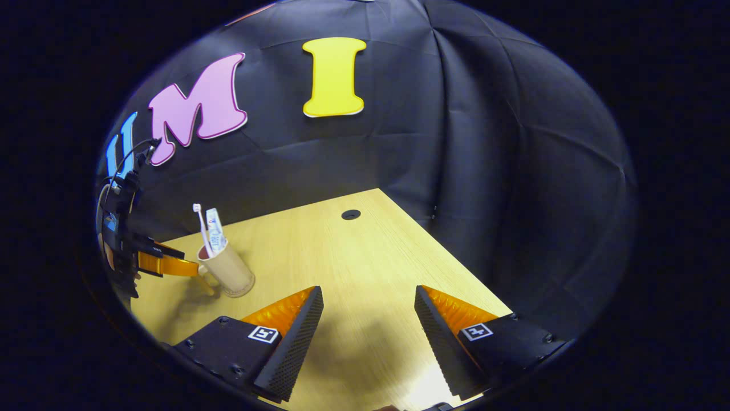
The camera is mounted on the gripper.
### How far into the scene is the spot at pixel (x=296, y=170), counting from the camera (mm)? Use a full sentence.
The estimated depth of the spot at pixel (x=296, y=170) from the camera is 500 millimeters.

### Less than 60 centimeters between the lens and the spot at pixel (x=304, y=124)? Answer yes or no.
Yes.

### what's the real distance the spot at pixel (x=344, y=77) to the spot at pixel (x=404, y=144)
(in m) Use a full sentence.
The Euclidean distance from the spot at pixel (x=344, y=77) to the spot at pixel (x=404, y=144) measures 0.301 meters.

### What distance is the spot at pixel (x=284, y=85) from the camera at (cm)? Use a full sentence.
Relative to the camera, the spot at pixel (x=284, y=85) sits at a depth of 33.0 centimeters.

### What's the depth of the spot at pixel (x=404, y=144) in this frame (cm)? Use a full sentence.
Looking through the camera, the spot at pixel (x=404, y=144) is about 54.5 centimeters away.

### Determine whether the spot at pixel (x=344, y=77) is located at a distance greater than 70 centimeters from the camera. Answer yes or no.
No.

